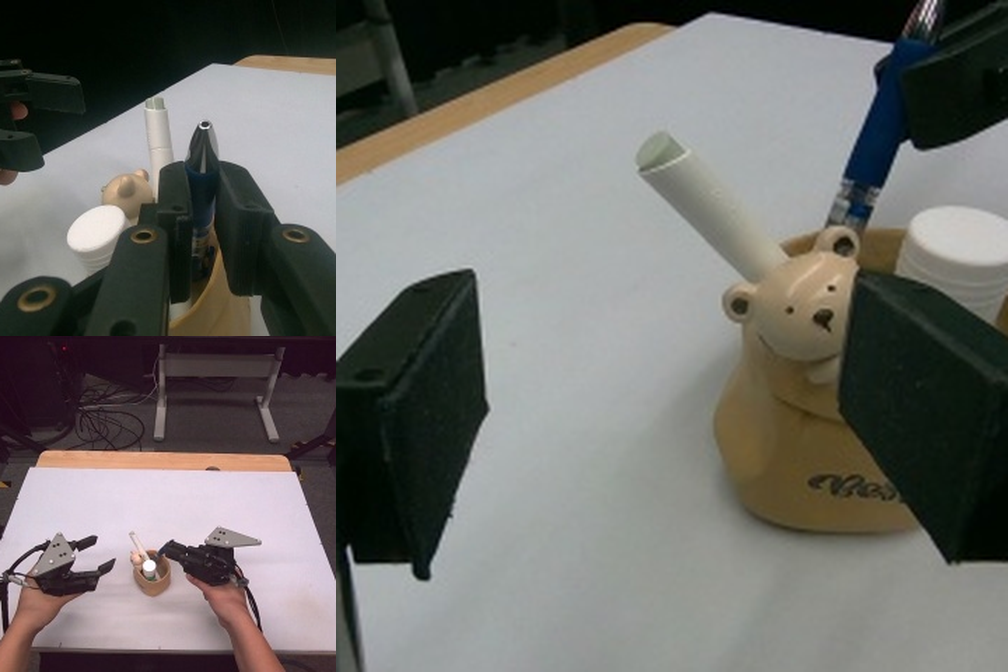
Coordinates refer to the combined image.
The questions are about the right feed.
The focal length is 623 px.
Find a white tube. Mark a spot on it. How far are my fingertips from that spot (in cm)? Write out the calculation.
Where the fingertips would meet: at (645, 316), depth ≈ 10.8 cm
White tube: at (715, 216), depth ≈ 14.8 cm
Forward = object depth - fingertip depth = 14.8 - 10.8 = 4.0 cm
Right of the fingertips ≈ 1.8 cm
Down from the fingertips ≈ -2.6 cm
Distance = √(forward² + right² + down²) = √(4.0² + 1.8² + (-2.6)²) = 5.1 cm
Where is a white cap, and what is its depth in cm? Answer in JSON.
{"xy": [961, 249], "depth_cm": 14.5}
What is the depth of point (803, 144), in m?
0.407
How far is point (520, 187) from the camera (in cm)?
39.8
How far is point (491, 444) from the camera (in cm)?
24.6
